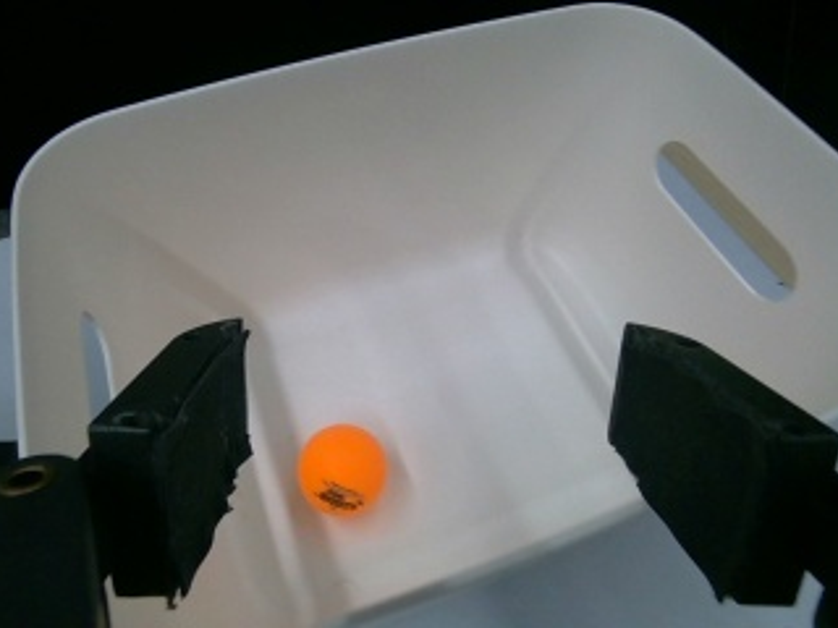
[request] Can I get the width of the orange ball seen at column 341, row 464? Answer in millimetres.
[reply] roughly 38 millimetres
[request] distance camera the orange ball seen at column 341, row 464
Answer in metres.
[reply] roughly 0.243 metres
